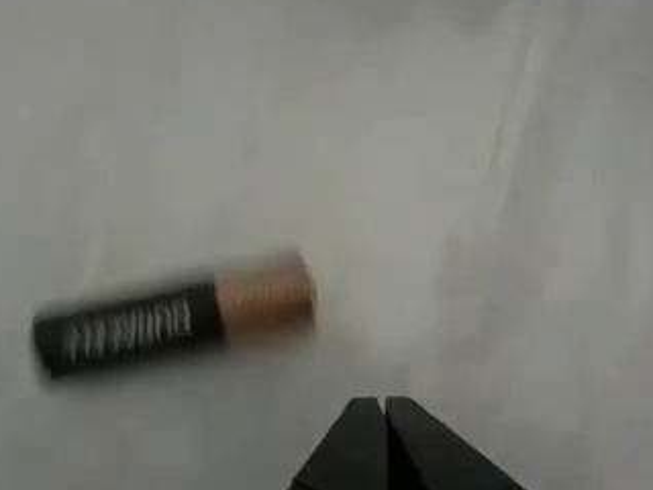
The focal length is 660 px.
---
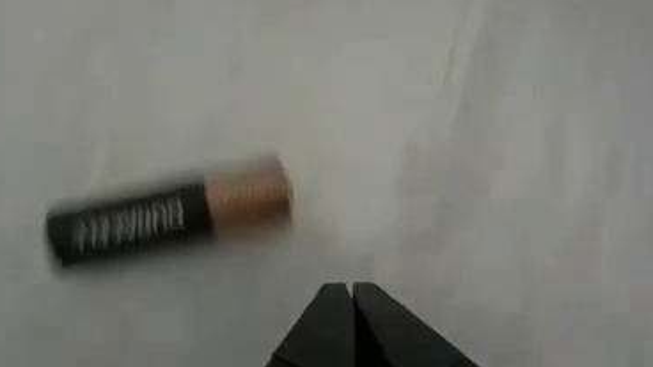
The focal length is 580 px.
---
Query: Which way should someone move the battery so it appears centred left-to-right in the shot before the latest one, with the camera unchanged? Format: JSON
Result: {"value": "right"}
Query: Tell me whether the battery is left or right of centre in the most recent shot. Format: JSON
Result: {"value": "left"}
